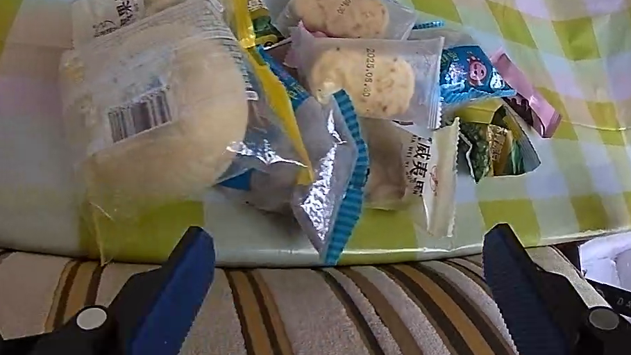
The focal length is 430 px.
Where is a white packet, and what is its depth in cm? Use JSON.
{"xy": [391, 78], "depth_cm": 22.3}
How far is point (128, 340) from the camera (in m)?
0.06
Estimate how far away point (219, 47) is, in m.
0.15
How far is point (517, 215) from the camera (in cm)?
27.3
